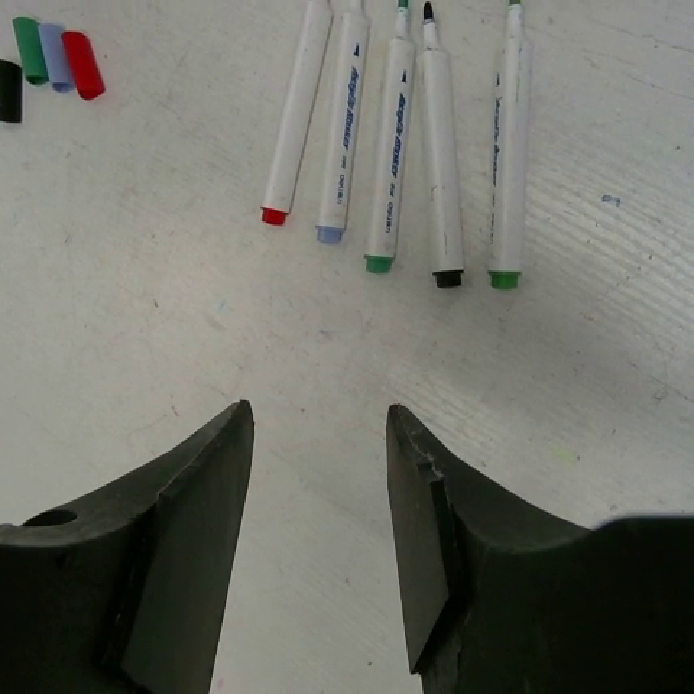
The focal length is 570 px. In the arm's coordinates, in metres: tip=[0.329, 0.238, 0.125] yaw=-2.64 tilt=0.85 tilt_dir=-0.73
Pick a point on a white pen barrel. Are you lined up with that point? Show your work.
White pen barrel: pixel (401, 64)
Going straight down, the gripper lands at: (415, 371)
Error right in the image ~ -0.004 m
Error up in the image ~ 0.125 m
Image right, in the arm's axes = (cos(yaw), sin(yaw)) = (cos(-2.64), sin(-2.64)) = (-0.877, -0.481)
Image up, in the arm's axes = (-sin(yaw), cos(yaw)) = (0.481, -0.877)
Move = error right * image right + error up * image up = -0.004 * (-0.877, -0.481) + 0.125 * (0.481, -0.877) = (0.064, -0.108) m
Goal = tip + move = (0.329, 0.238) + (0.064, -0.108) = (0.393, 0.130) m
Distance to move = sqrt(0.064**2 + (-0.108)**2) = 0.126 m
Lined up (within 0.02 m)? 0.126 >= 0.02, so no
